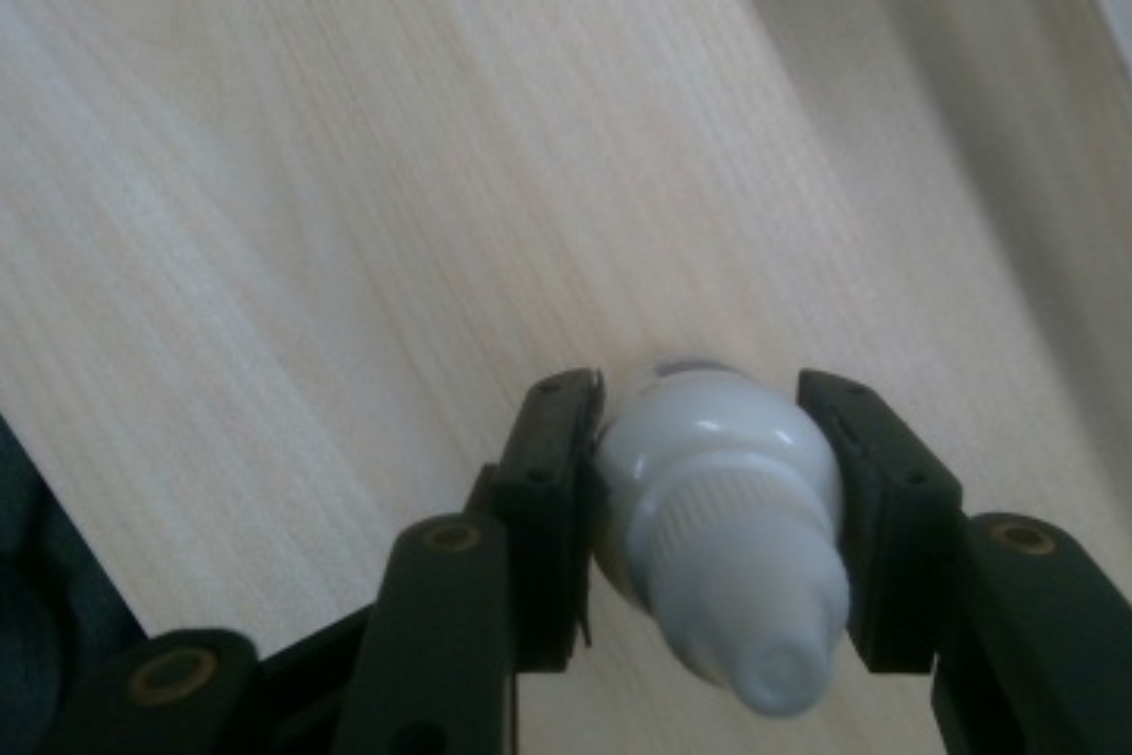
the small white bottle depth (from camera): 0.068 meters
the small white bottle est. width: 0.027 meters
